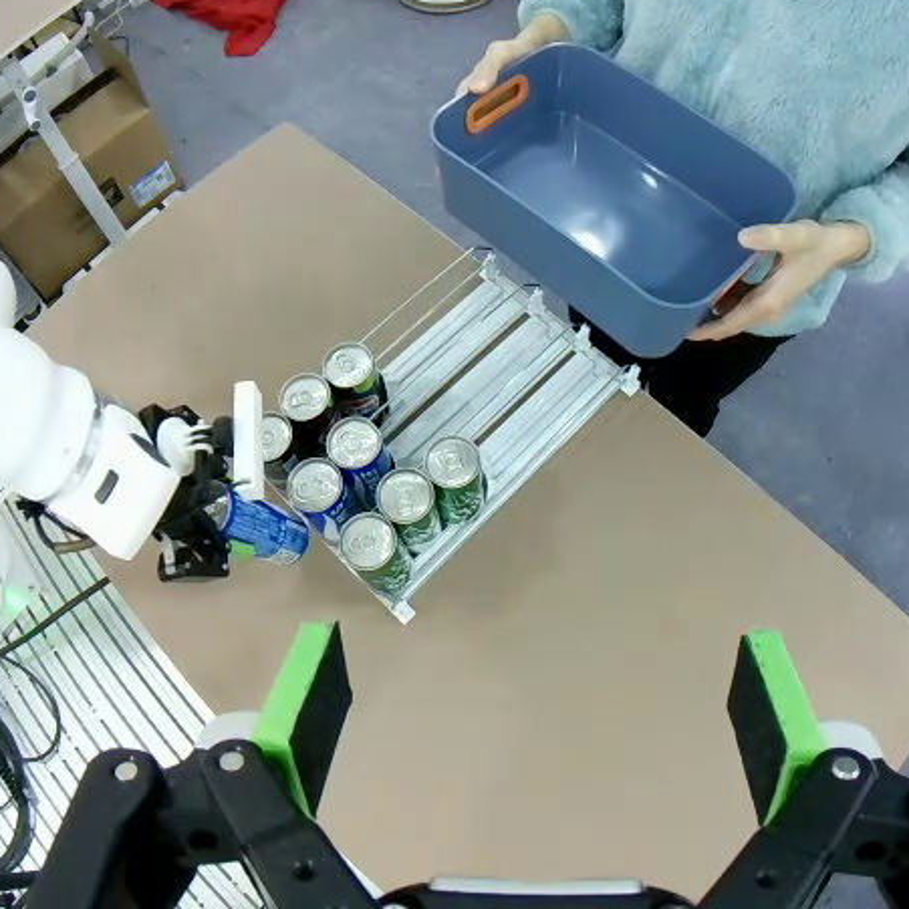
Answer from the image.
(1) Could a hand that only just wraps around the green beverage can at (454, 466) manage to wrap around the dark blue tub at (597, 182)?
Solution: no
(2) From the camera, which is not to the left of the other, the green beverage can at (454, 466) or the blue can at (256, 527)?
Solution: the green beverage can
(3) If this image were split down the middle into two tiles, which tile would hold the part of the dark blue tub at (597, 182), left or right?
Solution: right
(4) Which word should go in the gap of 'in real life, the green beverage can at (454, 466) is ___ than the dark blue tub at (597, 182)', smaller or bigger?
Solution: smaller
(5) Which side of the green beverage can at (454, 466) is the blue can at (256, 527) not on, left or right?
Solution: right
